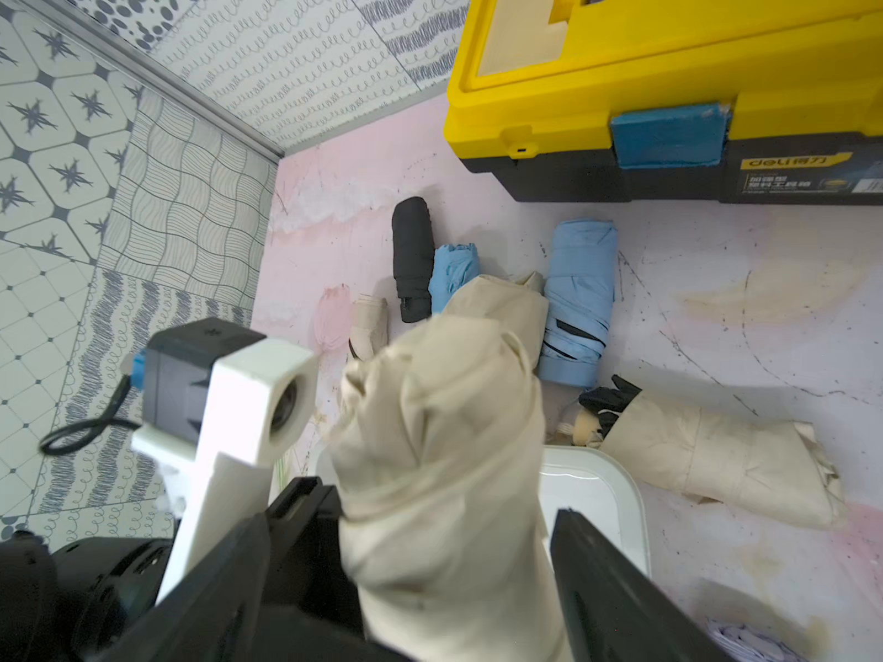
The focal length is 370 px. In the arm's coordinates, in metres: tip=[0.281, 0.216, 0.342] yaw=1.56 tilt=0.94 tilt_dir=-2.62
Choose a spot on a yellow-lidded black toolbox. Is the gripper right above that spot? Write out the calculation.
Yellow-lidded black toolbox: at (611, 100)
Where the gripper would land: (607, 475)
Offset right in the picture ≈ 0.060 m
Offset up in the picture ≈ 0.234 m
Picture right, in the arm's axes = (cos(yaw), sin(yaw)) = (cos(1.56), sin(1.56)) = (0.011, 1.000)
Picture up, in the arm's axes = (-sin(yaw), cos(yaw)) = (-1.000, 0.011)
Move = offset right · picture right + offset up · picture up = 0.060 · (0.011, 1.000) + 0.234 · (-1.000, 0.011) = (-0.233, 0.063) m
Goal = tip + move = (0.281, 0.216) + (-0.233, 0.063) = (0.048, 0.279) m
Distance to move = √((-0.233)² + 0.063²) = 0.241 m
Lined up (within 0.02 m)? 0.241 ≥ 0.02, so no
